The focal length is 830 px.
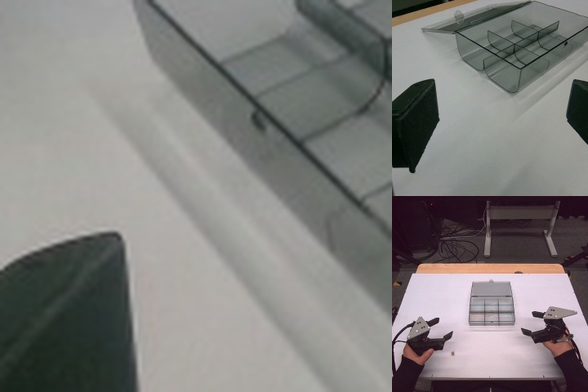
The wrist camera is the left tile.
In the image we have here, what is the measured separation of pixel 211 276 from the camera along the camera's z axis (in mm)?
242

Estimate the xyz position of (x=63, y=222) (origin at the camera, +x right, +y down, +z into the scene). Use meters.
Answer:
(-0.039, 0.008, 0.272)

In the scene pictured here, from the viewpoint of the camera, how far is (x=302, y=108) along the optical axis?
0.938 feet

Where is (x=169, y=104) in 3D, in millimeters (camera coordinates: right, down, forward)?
(-8, -33, 307)

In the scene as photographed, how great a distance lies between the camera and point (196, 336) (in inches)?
8.93

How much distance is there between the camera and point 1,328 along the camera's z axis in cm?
7.5

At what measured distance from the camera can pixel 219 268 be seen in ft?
0.80

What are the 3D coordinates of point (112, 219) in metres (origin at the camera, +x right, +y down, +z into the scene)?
(-0.024, 0.007, 0.268)

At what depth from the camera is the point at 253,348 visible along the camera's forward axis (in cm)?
22.0

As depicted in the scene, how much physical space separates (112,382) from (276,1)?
0.25 metres

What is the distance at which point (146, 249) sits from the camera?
0.26 m

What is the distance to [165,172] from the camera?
280mm

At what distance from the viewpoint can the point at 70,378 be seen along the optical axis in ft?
0.26

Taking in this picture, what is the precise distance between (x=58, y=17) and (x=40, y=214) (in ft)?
0.40
